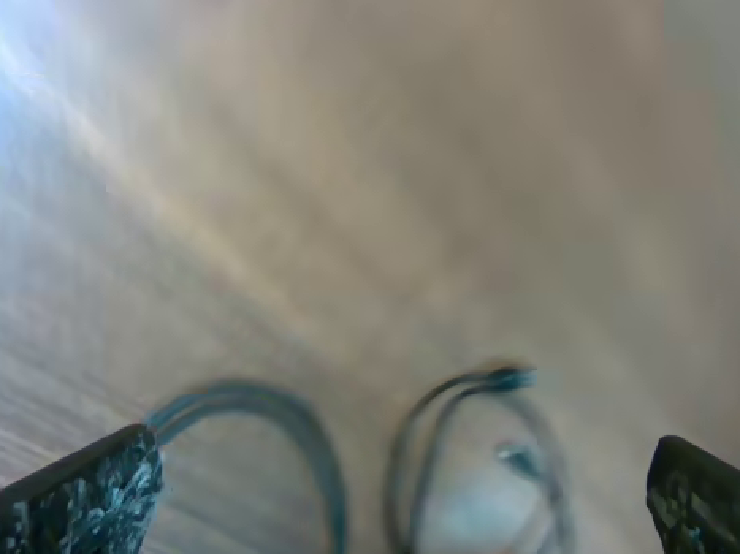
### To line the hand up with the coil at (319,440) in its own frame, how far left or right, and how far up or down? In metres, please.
left 0.043 m, down 0.106 m

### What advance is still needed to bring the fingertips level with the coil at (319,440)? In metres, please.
0.113 m

